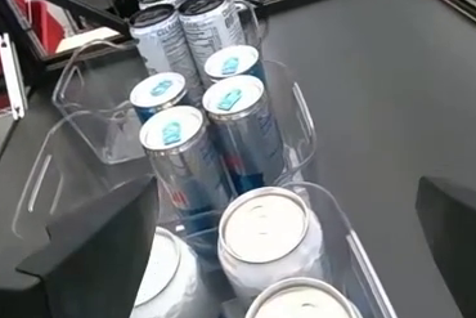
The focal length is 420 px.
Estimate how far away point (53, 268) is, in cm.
6.0
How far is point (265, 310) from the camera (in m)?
0.210
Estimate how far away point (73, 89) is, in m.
0.730
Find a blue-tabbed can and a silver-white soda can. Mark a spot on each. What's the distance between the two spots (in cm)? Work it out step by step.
Blue-tabbed can: pixel (161, 93), depth ≈ 37.5 cm
Silver-white soda can: pixel (301, 313), depth ≈ 20.4 cm
Difference across the image ≈ 15.6 cm
Depth difference = 37.5 − 20.4 = 17.1 cm
Distance = √(difference across the image² + depth difference²) = √(15.6² + 17.1²) = 23.1 cm
